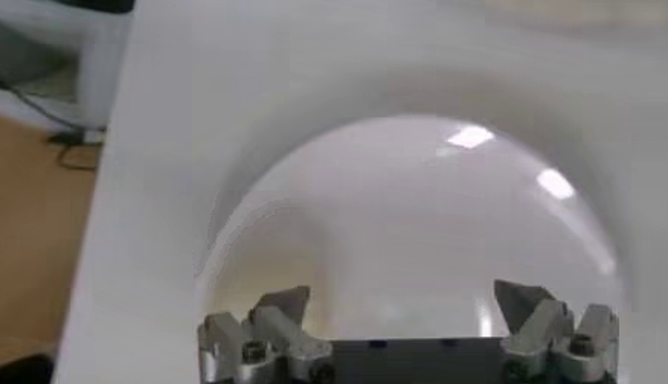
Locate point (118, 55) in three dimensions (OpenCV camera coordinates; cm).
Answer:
(-37.5, -23.9, 92.3)

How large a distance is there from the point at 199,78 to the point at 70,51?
75.6 centimetres

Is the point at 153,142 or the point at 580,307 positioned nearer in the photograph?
the point at 580,307

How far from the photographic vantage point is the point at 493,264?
37.0 centimetres

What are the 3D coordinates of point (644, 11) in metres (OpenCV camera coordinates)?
(0.243, -0.142, 0.366)

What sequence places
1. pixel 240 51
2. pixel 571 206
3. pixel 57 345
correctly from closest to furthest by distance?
pixel 571 206 → pixel 240 51 → pixel 57 345

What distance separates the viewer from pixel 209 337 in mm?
174

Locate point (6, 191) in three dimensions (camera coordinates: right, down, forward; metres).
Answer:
(-0.719, -0.002, 1.193)

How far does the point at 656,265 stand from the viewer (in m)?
0.365

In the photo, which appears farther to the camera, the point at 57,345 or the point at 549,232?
the point at 57,345

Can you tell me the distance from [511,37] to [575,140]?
9.6 cm

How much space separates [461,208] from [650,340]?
18.1 centimetres

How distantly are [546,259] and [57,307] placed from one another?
1133mm

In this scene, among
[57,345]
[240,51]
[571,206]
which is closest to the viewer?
[571,206]

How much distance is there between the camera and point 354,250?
1.234 ft

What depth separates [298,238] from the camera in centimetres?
37.3

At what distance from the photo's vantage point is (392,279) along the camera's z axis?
14.79 inches

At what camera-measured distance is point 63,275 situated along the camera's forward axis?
1177 mm

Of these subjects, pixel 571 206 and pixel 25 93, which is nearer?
pixel 571 206

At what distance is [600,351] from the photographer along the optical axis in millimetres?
145

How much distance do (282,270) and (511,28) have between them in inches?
10.14

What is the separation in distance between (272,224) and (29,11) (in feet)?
2.671

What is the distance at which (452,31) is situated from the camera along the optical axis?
1.266ft
